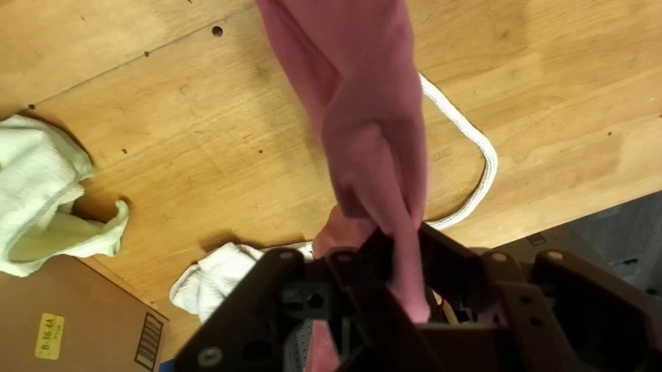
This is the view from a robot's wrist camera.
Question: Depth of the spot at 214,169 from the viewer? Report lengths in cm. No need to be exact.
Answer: approximately 44 cm

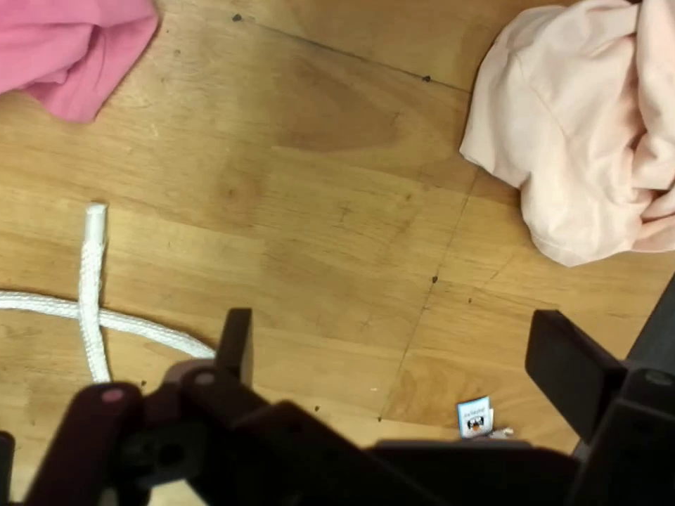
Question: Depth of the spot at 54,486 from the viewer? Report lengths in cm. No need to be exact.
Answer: approximately 8 cm

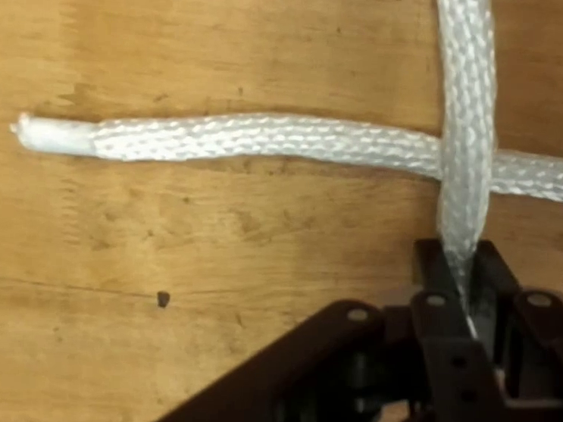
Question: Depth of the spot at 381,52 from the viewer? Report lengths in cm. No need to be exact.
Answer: approximately 17 cm

